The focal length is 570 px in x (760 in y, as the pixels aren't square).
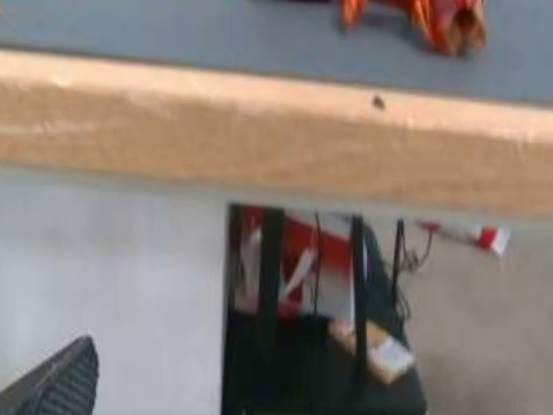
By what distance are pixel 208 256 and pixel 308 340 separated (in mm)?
411

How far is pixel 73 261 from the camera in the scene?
0.955m

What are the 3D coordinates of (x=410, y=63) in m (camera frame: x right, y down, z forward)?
(0.053, -0.042, 0.226)

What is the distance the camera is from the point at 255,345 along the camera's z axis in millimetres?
1260

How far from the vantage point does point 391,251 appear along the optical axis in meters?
1.705

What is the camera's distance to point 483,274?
1.759 meters

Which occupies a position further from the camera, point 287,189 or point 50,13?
point 50,13

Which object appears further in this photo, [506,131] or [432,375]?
[432,375]

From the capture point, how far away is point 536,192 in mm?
185

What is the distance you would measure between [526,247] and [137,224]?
58.08 inches

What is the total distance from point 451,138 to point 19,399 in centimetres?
13.9

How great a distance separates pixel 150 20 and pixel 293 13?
2.83 inches

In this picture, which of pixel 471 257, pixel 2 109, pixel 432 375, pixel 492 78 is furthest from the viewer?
pixel 471 257

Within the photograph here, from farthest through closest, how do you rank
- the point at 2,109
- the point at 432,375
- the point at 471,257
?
the point at 471,257 → the point at 432,375 → the point at 2,109

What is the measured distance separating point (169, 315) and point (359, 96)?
855 millimetres

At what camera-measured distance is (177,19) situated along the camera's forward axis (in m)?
0.248

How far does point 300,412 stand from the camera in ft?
3.775

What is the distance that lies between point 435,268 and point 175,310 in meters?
1.014

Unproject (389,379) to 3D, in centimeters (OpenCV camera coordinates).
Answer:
(25.1, 29.0, 122.1)

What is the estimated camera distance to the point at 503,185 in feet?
0.604

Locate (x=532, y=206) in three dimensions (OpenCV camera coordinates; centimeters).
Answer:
(8.5, 0.0, 18.6)

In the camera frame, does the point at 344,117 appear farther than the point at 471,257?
No

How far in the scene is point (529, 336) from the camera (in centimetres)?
151.5
